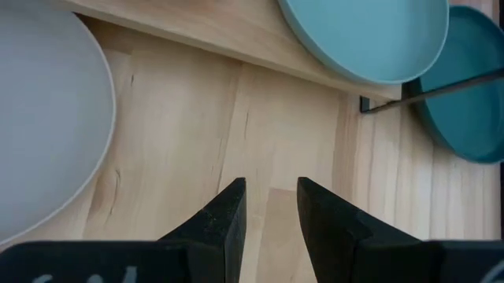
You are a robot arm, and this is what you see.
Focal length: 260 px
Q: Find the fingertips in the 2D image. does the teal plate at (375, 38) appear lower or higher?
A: higher
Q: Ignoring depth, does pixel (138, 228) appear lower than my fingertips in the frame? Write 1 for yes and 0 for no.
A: 1
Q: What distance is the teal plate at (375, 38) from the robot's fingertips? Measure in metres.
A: 0.200 metres
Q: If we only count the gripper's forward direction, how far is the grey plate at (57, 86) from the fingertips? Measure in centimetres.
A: 8.9 centimetres
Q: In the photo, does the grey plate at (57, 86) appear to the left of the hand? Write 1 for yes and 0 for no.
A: 1
